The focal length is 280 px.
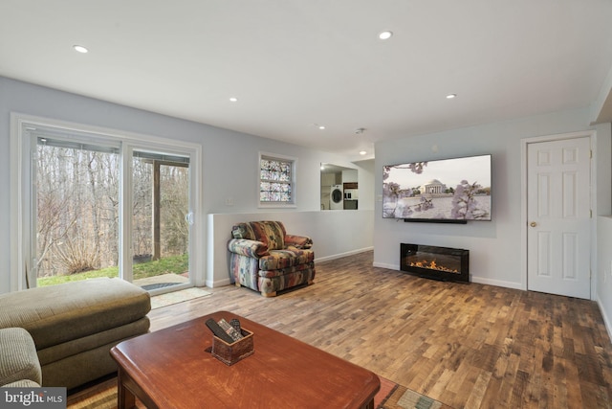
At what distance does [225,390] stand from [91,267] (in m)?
3.04

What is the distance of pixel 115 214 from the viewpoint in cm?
343

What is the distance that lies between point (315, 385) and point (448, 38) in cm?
236

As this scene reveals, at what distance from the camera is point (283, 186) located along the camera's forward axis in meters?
5.50

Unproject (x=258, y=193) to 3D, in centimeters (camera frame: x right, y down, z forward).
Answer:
(-84, -20, 491)

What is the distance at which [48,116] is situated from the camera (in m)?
2.85

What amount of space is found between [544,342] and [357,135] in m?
3.62

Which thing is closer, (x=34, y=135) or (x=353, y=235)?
(x=34, y=135)

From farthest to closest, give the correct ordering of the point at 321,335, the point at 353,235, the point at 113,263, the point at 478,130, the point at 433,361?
1. the point at 353,235
2. the point at 478,130
3. the point at 113,263
4. the point at 321,335
5. the point at 433,361

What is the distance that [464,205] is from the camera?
4.16 metres

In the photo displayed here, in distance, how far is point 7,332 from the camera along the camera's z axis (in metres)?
1.41

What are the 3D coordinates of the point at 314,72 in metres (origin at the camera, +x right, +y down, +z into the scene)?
(0.07, -1.21, 2.54)

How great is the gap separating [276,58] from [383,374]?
2.58 metres

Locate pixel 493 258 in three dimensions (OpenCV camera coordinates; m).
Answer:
(2.79, 0.80, 4.10)

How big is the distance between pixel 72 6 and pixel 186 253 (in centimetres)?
310

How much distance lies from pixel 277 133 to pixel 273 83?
1.95 m

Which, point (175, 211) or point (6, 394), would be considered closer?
point (6, 394)

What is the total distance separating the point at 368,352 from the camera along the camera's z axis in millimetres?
2256

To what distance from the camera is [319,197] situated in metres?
6.17

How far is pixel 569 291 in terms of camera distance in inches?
141

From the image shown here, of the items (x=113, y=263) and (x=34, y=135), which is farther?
(x=113, y=263)

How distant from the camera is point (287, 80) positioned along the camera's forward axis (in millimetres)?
2715

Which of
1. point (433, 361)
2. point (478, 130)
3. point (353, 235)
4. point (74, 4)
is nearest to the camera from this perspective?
point (74, 4)
